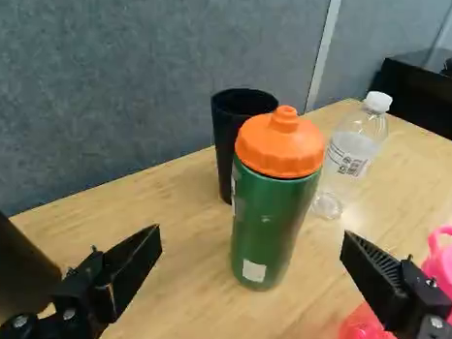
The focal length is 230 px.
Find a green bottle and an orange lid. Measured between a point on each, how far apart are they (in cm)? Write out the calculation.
Green bottle: at (271, 218), depth ~ 18.7 cm
Orange lid: at (280, 147), depth ~ 15.7 cm
Difference across the image ~ 5.3 cm
Depth difference = 18.7 - 15.7 = 3.0 cm
Distance = sqrt(difference across the image**2 + depth difference**2) = sqrt(5.3**2 + 3.0**2) = 6.1 cm
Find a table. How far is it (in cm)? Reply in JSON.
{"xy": [193, 329], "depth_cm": 25.2}
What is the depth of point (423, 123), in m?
0.775
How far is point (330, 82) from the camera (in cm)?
70.0
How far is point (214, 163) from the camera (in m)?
0.469
